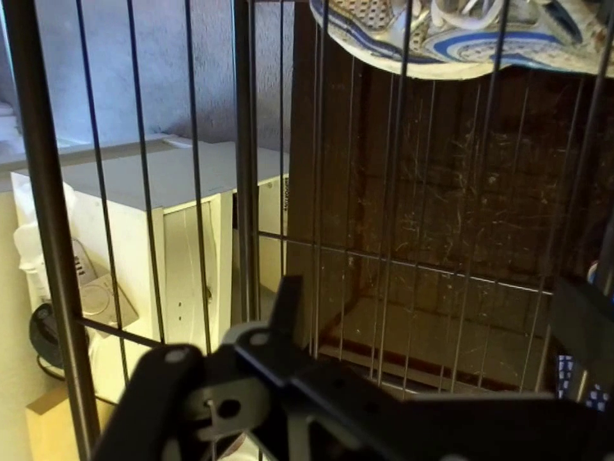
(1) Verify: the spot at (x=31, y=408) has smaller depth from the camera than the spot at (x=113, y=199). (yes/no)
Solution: no
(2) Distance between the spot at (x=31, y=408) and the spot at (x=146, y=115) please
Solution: Going straight from the spot at (x=31, y=408) to the spot at (x=146, y=115) covers 98.1 cm.
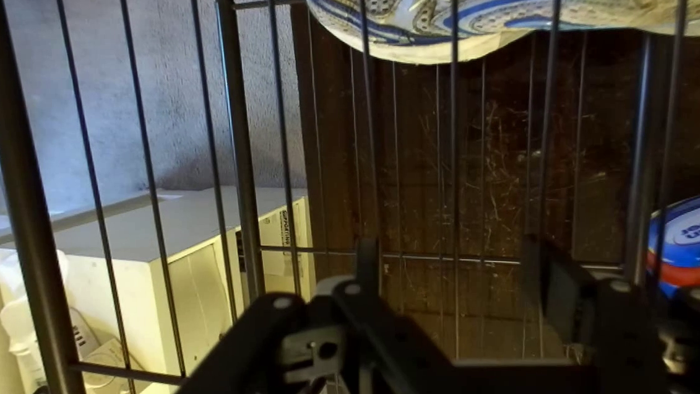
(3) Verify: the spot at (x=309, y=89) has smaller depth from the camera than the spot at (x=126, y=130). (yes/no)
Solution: yes
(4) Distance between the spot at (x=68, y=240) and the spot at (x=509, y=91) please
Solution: Going straight from the spot at (x=68, y=240) to the spot at (x=509, y=91) covers 88.2 cm.
